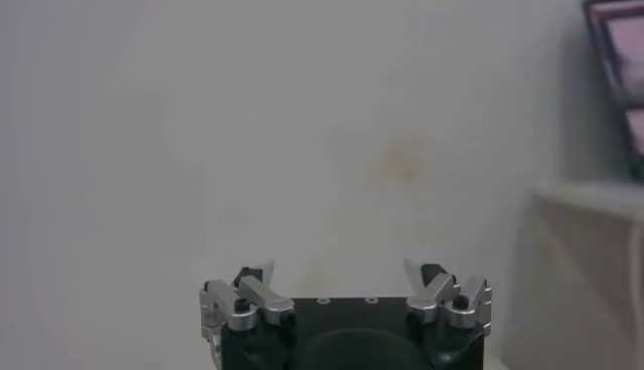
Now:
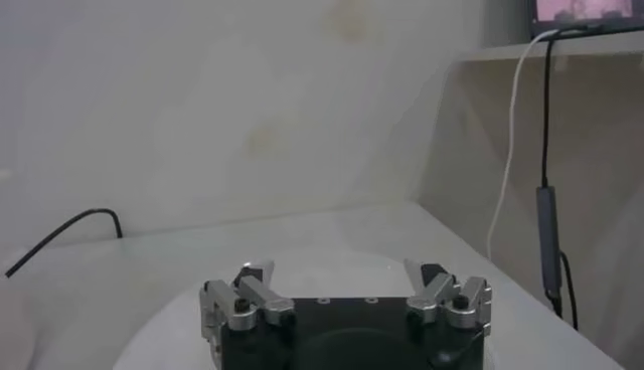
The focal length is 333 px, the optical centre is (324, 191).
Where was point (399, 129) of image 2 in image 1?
[474, 272]
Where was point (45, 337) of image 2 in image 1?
out of view
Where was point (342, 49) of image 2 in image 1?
[403, 192]
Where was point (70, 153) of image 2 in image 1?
[121, 312]
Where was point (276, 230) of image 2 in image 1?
out of view
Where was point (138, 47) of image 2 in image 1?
[192, 206]
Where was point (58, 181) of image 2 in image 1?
[107, 341]
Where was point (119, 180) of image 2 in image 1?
[165, 339]
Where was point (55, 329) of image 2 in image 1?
out of view
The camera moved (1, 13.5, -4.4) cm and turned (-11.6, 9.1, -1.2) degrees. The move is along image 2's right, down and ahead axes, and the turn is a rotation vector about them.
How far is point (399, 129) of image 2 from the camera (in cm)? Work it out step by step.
Same point in image 1: (474, 272)
Lens distortion: small
Without the rotation = (474, 272) rotated by (11.6, -9.1, 1.2) degrees = (410, 203)
Disparity in y = 203 - 129 = 74 px
Pixels from centre = 203 - 191 = 12 px
Depth = (focal length * move down - pixels from centre * move ahead) / disparity = (333 * 13.5 - 12 * (-4.4)) / 74 = (4495.5 - (-52.8)) / 74 = 4548.3 / 74 = 61.5 cm
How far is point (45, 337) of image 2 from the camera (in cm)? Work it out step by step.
Same point in image 1: out of view, so can't triangulate
Depth by eye ≈ 34.7 cm
